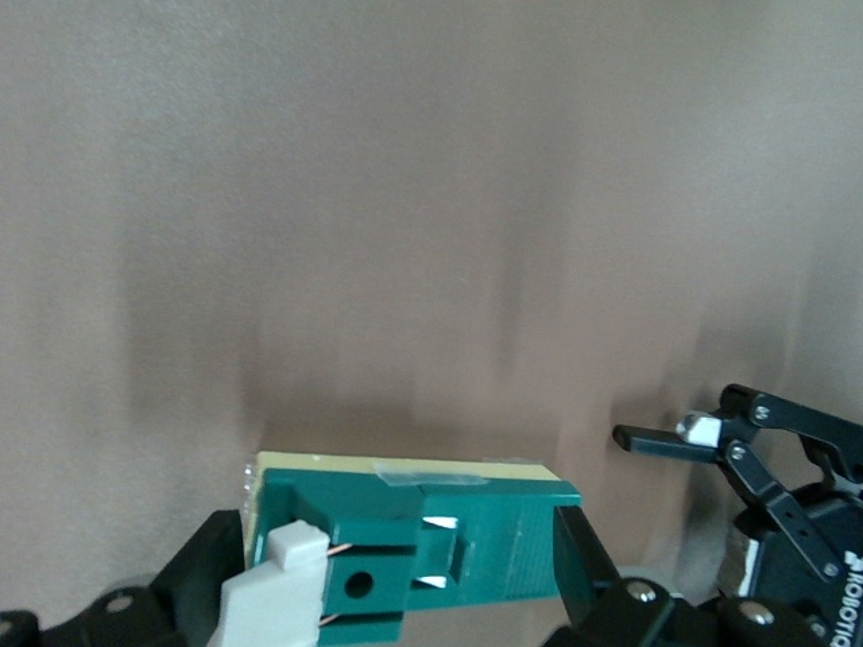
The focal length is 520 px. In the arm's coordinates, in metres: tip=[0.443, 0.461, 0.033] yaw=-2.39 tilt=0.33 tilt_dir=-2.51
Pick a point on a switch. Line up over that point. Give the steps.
Switch: at (432, 539)
Where the gripper would land: (400, 515)
Offset right in the picture ≈ 0.012 m
Offset up in the picture ≈ -0.012 m
Picture right, in the arm's axes = (cos(yaw), sin(yaw)) = (cos(-2.39), sin(-2.39)) = (-0.731, -0.683)
Picture up, in the arm's axes = (-sin(yaw), cos(yaw)) = (0.683, -0.731)
Move = offset right · picture right + offset up · picture up = 0.012 · (-0.731, -0.683) + (-0.012) · (0.683, -0.731) = (-0.017, 0.001) m
New position = tip + move = (0.443, 0.461) + (-0.017, 0.001) = (0.426, 0.462) m
Distance to move = √((-0.017)² + 0.001²) = 0.017 m
Lined up before the move (within 0.02 m)? 0.017 < 0.02, so yes
